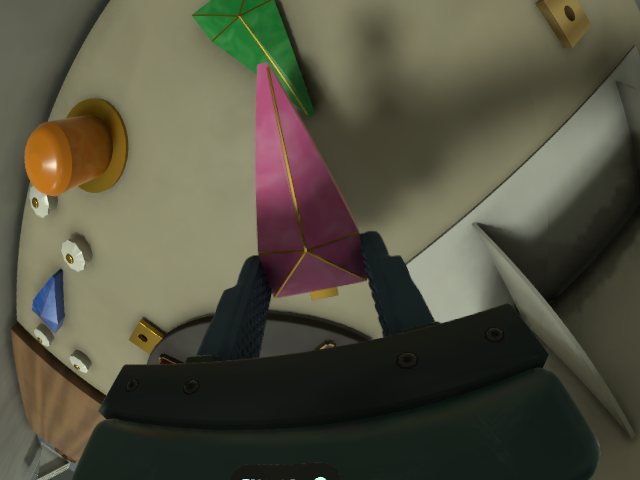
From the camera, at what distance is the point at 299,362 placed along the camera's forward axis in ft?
0.202

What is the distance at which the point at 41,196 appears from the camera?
0.190 m

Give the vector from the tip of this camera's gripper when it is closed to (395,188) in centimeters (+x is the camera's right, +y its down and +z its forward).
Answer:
(6.2, -5.1, 6.6)

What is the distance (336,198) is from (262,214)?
34 mm

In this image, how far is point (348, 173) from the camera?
213mm

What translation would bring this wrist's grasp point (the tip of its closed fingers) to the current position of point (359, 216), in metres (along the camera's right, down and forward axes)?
(0.034, -0.029, 0.075)

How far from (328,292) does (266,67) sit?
0.404ft

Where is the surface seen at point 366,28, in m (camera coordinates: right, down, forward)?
(0.033, -0.150, 0.166)

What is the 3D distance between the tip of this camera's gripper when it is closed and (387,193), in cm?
9.9

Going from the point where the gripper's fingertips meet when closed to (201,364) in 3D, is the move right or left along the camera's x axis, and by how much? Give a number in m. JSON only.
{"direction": "left", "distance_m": 0.028}

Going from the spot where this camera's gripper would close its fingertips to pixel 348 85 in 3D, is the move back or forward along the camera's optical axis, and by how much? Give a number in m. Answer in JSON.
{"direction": "forward", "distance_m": 0.032}

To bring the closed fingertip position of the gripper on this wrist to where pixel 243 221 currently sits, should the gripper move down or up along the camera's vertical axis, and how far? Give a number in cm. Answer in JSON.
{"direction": "up", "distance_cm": 2.5}

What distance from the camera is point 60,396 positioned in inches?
13.72

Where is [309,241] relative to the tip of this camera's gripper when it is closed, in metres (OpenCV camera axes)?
(-0.002, -0.010, -0.026)

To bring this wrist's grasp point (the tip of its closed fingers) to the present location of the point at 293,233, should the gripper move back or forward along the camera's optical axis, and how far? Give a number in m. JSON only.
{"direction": "back", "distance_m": 0.026}

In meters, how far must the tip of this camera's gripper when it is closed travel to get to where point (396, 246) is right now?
0.111

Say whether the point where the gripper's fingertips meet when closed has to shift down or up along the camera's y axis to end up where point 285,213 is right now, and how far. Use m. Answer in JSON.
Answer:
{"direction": "up", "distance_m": 0.022}

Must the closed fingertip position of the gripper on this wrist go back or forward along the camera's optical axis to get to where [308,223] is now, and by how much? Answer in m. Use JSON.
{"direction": "back", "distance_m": 0.028}

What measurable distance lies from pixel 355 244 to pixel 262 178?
2.09 inches

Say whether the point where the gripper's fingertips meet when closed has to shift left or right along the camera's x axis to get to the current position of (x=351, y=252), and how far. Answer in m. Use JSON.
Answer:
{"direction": "right", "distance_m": 0.018}
